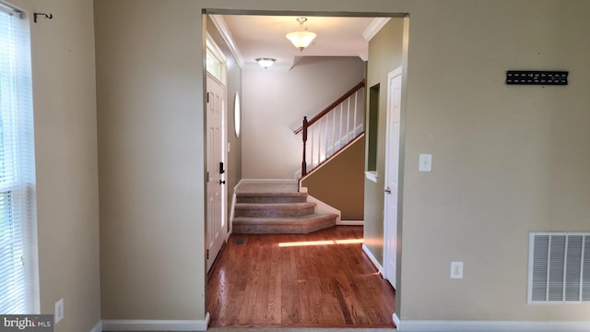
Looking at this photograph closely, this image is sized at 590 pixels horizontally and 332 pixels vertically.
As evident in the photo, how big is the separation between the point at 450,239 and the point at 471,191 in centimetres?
38

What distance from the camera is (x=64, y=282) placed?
2.12 m

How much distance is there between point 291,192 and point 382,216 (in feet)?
7.83

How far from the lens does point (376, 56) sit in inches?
158

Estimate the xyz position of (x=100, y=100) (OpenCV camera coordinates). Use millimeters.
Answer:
(-1318, -448, 2494)

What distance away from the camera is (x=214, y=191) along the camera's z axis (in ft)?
13.4

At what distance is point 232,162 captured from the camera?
18.7 feet

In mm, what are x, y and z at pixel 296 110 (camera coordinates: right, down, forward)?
(27, -1090, 7172)

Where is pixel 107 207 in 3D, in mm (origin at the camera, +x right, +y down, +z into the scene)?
(-1301, 285, 2547)

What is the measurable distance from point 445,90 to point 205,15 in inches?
69.0

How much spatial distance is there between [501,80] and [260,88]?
16.6 feet

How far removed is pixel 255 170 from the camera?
7156mm

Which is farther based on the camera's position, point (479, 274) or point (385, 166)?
point (385, 166)

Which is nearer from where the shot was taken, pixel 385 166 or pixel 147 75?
pixel 147 75

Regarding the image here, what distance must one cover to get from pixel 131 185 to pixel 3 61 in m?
1.08

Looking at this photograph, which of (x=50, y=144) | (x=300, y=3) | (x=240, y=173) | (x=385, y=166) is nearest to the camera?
(x=50, y=144)

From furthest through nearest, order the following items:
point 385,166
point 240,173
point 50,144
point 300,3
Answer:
point 240,173
point 385,166
point 300,3
point 50,144

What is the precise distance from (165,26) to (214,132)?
172 centimetres

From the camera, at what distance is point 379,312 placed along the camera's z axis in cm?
296

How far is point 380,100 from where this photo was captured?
3877 mm

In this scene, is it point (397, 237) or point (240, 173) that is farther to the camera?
point (240, 173)

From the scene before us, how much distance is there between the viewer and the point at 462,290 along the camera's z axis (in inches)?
105

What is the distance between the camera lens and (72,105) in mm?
2197
